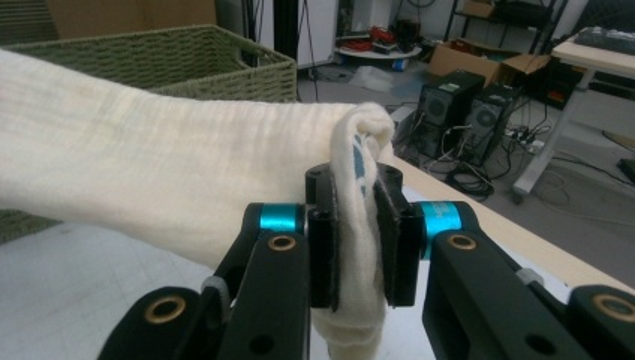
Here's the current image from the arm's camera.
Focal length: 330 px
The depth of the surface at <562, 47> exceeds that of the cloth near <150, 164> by 0.97 metres.
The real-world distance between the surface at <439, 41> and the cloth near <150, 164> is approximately 3.27 metres.
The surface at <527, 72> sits 2.11 metres from the camera.
